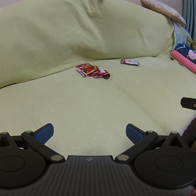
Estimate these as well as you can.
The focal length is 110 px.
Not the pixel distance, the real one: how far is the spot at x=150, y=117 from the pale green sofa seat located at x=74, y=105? 26.7 centimeters
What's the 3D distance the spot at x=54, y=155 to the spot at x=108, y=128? 26.9 centimeters
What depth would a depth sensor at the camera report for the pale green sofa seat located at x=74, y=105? 38.0 centimeters
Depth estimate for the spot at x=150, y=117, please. 35.6 centimeters
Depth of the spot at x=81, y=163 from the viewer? 5.7 centimeters
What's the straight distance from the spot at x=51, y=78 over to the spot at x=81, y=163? 52.6 centimeters
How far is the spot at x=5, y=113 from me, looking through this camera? 32.1 centimeters
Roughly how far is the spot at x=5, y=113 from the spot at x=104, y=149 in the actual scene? 37.9 centimeters
